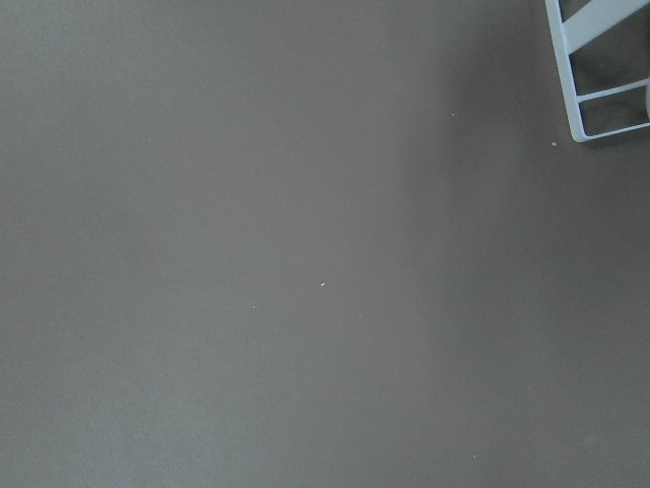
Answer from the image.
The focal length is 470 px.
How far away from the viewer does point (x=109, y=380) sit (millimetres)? 339
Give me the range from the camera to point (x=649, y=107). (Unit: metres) 0.316
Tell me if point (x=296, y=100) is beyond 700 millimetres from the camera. no
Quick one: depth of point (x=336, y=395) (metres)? 0.337
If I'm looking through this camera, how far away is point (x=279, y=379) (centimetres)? 33.7
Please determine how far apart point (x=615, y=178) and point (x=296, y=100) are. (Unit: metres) 0.226
